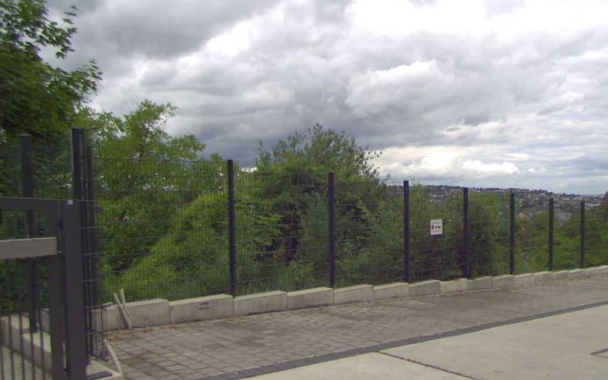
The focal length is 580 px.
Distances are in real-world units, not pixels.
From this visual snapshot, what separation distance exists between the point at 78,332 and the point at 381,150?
56.6 feet

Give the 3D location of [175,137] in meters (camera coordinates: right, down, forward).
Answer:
(-5.05, -1.97, 23.56)

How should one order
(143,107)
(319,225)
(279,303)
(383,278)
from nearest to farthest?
(279,303), (383,278), (319,225), (143,107)

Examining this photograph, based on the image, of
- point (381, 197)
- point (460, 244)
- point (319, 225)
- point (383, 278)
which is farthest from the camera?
point (381, 197)

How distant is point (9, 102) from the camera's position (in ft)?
30.4

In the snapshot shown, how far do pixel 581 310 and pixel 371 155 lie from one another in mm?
14200

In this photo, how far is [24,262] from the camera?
29.4 ft

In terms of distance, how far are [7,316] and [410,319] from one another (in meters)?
5.17

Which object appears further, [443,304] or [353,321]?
[443,304]

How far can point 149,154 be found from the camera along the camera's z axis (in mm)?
21890

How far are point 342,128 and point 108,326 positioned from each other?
61.4 ft

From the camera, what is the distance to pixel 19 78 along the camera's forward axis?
930cm

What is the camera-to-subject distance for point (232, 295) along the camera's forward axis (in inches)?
336

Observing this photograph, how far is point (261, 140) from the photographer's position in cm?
1470

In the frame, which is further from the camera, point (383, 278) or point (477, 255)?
point (477, 255)

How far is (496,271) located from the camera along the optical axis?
45.8 ft

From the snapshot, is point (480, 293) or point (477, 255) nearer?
point (480, 293)

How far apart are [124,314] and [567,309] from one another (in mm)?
7048

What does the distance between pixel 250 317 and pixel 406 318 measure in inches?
89.8

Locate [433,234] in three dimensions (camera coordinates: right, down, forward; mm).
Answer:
(2982, 979, 12948)

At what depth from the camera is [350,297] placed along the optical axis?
33.0 feet

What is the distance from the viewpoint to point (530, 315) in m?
8.71

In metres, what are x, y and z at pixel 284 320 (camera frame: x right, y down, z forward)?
(-0.26, 1.76, 8.02)
